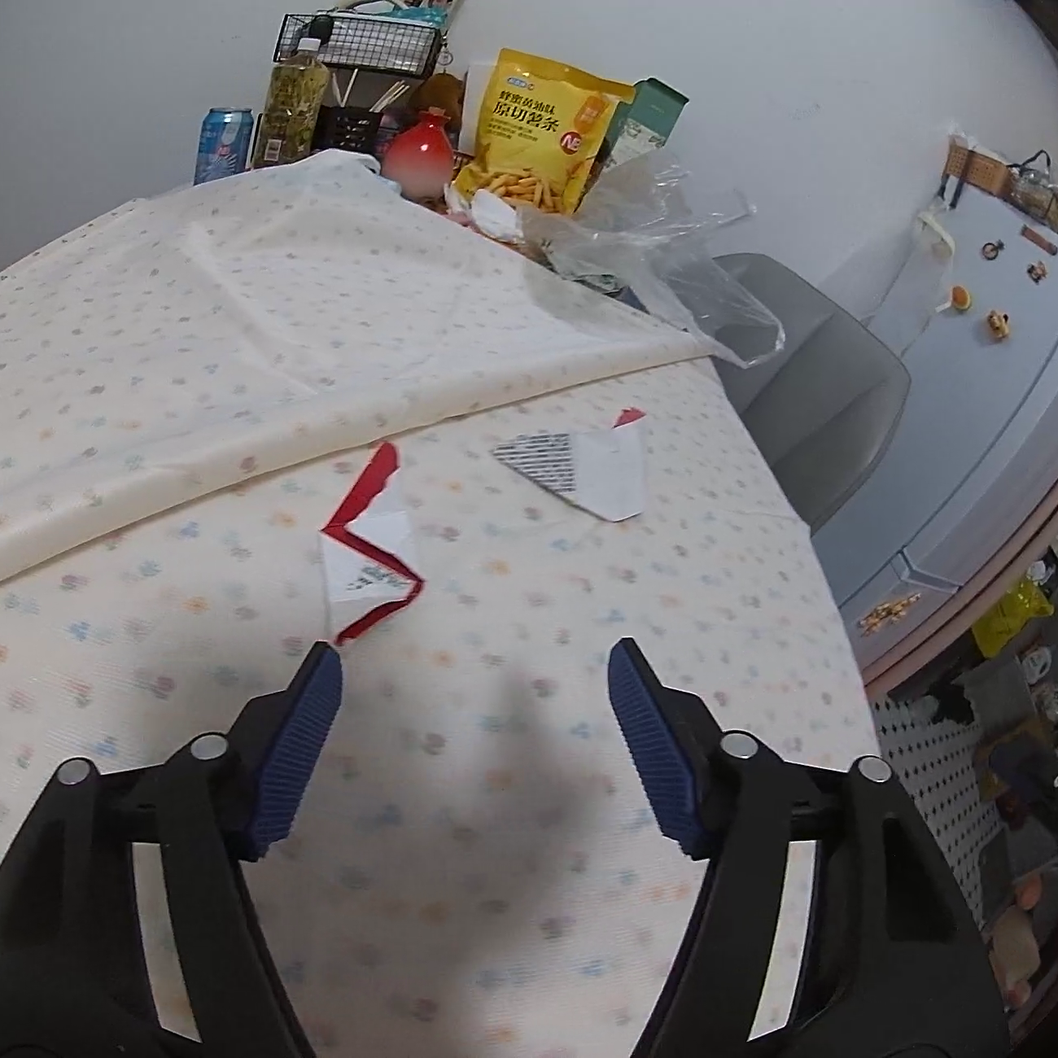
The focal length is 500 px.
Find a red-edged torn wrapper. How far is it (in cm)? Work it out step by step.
Pixel: (370, 553)
Endpoints: (321, 551), (411, 533)
Apparent span = sqrt((411 - 321)^2 + (551 - 533)^2) = 92 px
Physical span: about 3.5 cm
Distance from the camera = focal length * physical span / apparent span = 500 * 3.5 / 92 = 19.0 cm
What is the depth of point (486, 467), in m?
0.246
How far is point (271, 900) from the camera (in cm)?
9.8
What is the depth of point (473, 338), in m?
0.336
